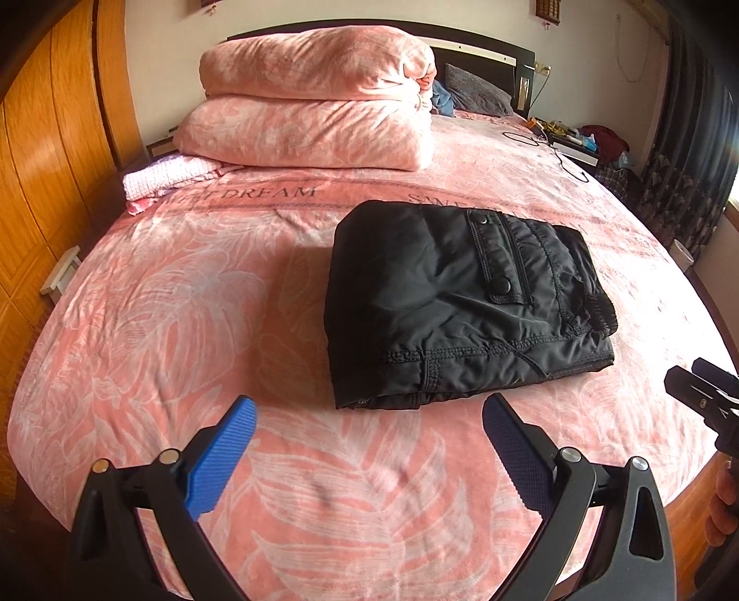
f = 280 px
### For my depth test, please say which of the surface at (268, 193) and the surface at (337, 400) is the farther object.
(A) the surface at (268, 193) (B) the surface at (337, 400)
A

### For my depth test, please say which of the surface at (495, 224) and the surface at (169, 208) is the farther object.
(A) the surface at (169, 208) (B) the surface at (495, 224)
A

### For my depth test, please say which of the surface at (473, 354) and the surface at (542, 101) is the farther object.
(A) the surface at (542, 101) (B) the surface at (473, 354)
A

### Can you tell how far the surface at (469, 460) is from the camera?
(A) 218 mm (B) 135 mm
A

